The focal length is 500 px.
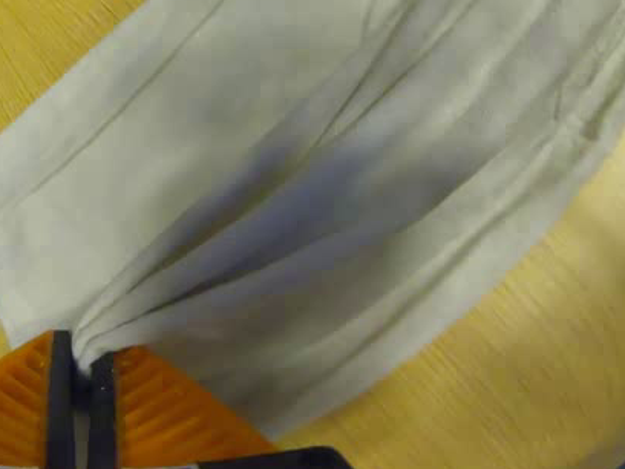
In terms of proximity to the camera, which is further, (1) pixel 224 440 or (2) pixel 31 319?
(2) pixel 31 319

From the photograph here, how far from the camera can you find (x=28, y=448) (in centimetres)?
8.1

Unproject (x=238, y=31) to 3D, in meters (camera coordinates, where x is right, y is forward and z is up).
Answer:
(-0.034, 0.240, 0.122)

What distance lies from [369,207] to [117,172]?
0.149m

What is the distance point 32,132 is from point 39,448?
0.259m

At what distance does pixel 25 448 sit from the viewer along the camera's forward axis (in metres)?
0.080

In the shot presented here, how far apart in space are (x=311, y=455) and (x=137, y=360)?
0.064 meters

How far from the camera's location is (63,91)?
0.266 meters

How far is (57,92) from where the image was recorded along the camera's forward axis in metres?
0.267

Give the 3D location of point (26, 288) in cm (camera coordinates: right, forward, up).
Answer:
(-16.4, 25.6, -4.4)

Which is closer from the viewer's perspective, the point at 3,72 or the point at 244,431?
the point at 244,431

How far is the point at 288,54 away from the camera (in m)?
0.232

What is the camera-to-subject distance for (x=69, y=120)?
0.262 metres

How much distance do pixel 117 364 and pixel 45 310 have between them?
158 millimetres

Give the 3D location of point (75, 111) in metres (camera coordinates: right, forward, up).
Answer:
(-0.142, 0.262, 0.084)

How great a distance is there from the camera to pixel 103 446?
0.089 metres

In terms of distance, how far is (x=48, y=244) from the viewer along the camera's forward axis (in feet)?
0.842

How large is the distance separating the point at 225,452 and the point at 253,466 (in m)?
0.012

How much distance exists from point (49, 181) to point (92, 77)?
80 mm

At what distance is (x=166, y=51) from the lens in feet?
0.822
